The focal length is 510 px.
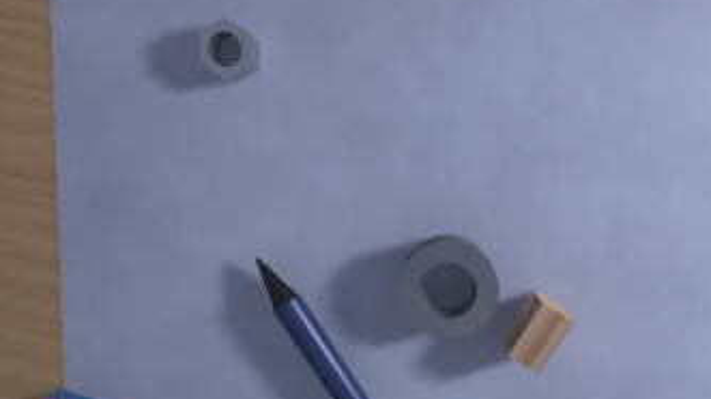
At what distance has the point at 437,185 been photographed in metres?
0.286

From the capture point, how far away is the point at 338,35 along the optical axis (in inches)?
11.29

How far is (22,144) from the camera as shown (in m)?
0.325

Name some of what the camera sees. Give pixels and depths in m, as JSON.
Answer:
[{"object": "block", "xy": [538, 331], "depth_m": 0.260}, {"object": "nut", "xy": [213, 48], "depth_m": 0.292}, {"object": "marker", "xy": [323, 357], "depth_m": 0.292}]

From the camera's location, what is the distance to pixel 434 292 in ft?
0.962

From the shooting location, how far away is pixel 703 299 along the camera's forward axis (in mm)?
265

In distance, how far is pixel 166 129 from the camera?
0.309 meters
